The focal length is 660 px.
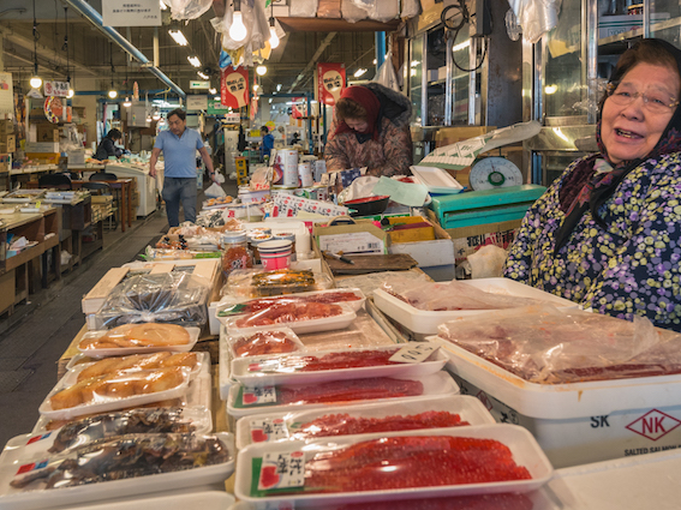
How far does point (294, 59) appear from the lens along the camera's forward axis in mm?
24266

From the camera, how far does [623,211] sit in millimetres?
2135

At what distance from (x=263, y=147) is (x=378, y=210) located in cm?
1634

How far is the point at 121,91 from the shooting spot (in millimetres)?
30276

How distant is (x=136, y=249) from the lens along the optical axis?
10.4 metres

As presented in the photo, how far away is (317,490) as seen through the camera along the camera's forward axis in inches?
38.1

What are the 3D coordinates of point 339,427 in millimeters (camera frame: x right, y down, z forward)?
(-5, 307, 1191)

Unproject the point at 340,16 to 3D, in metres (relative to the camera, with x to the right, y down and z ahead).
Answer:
(-0.01, -2.61, 7.20)

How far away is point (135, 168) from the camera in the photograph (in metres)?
14.4

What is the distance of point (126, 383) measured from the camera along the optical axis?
4.77ft

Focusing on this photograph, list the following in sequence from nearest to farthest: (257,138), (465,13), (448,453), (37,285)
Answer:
(448,453), (465,13), (37,285), (257,138)

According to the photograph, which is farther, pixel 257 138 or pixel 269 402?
pixel 257 138

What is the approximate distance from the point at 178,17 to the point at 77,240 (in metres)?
5.67

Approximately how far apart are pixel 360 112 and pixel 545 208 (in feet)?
11.0

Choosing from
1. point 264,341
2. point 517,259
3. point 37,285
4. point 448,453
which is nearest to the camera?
point 448,453

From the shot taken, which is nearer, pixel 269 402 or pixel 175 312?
pixel 269 402

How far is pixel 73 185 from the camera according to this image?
11.0 meters

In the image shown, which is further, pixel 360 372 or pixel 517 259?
pixel 517 259

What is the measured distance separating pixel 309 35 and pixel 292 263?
17502 mm

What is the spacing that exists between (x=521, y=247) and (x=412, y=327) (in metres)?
1.17

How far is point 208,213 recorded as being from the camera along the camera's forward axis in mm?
4884

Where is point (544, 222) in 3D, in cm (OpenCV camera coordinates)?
(79, -13, 268)

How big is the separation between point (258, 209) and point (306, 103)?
11.5 m
